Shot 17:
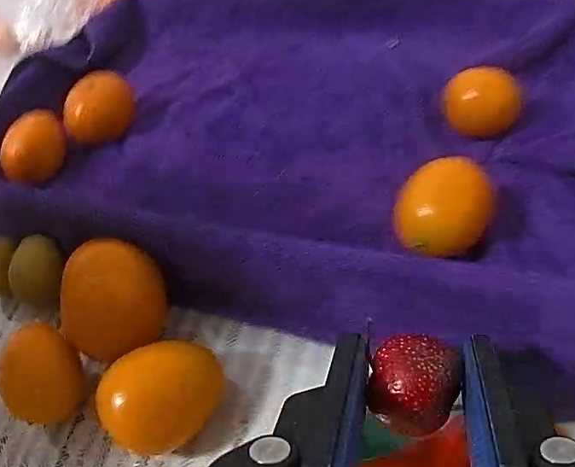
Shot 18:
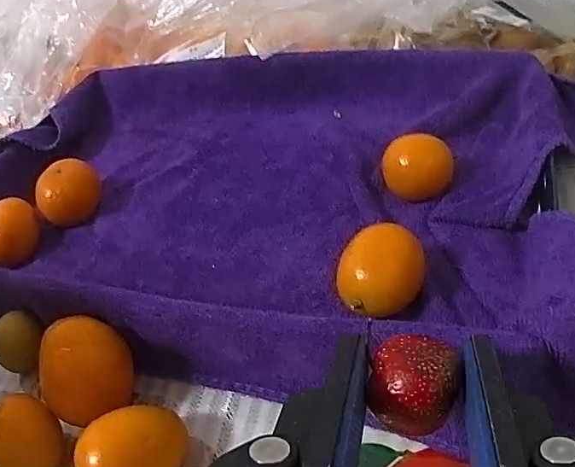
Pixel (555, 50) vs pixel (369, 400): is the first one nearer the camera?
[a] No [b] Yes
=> [a]
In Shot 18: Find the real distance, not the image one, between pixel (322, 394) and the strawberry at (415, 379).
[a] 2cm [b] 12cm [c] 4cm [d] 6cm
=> [a]
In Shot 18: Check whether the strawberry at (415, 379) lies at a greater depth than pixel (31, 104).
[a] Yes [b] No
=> [b]
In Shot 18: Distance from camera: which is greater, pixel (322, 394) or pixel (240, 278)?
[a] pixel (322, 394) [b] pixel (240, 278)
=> [b]
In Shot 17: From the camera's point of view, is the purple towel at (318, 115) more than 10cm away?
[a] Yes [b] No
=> [a]
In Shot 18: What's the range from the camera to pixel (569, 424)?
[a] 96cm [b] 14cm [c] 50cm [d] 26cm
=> [b]
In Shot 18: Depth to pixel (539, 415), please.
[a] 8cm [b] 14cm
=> [a]
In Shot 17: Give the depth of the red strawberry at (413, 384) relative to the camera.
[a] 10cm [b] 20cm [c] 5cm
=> [a]
